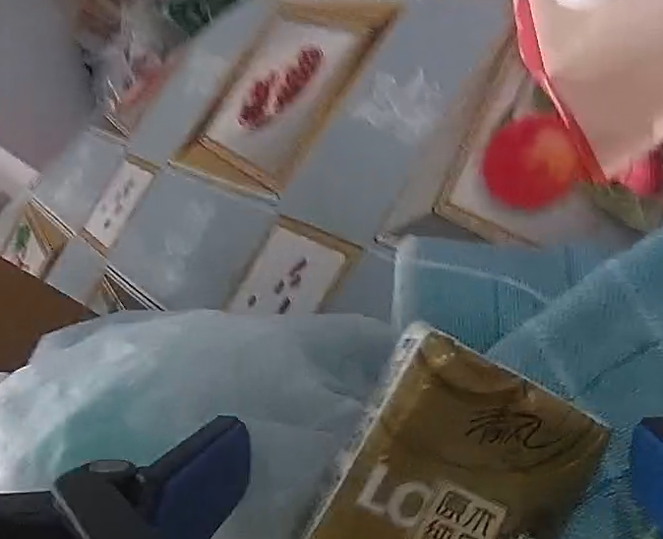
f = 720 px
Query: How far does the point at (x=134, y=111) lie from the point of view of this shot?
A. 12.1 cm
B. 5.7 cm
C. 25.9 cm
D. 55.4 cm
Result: D.
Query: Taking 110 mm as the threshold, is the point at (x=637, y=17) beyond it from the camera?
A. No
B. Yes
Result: B.
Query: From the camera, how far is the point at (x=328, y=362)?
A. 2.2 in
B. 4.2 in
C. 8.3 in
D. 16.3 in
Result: C.
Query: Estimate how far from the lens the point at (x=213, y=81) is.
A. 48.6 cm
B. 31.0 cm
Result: A.
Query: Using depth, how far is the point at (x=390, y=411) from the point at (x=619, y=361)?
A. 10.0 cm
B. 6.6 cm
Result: B.
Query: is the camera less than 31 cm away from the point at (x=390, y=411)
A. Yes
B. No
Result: A.
